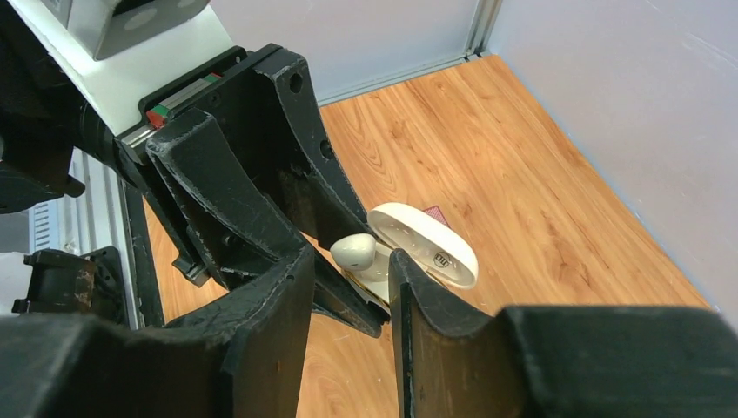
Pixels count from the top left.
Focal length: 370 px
**Question:** Give the horizontal offset in the image from the fingertips to the charging case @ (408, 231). Report lengths in inches.
**Answer:** For the charging case: 0.9 in to the right.

**Question:** How far away from the fingertips is the earbud in inches?
**Answer:** Approximately 0.1 in.

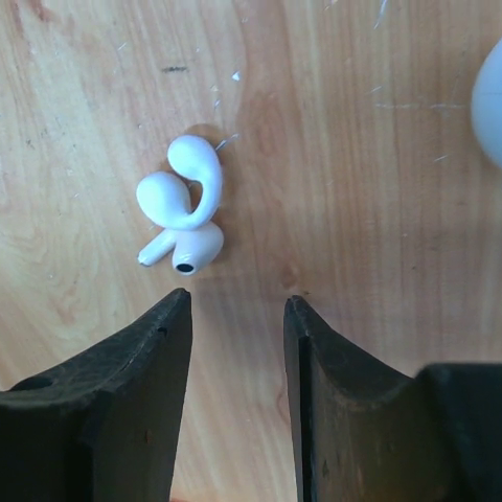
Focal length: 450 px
**Question:** Give the horizontal offset in the image from the fingertips to the stemmed white earbud @ (191, 235). Report lengths in inches.
**Answer:** For the stemmed white earbud @ (191, 235): 0.5 in to the left.

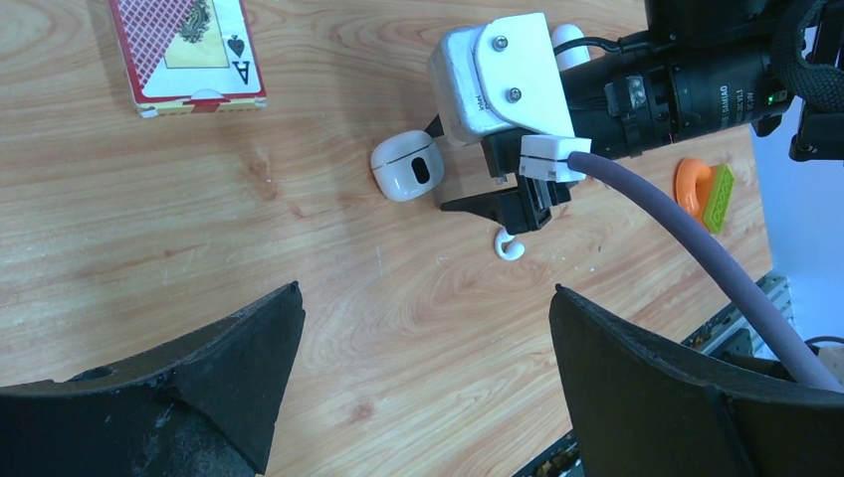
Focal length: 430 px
**Question:** Give the horizontal offset in the image from the fingertips to the playing card. Report lengths in inches.
**Answer:** For the playing card: 5.1 in to the left.

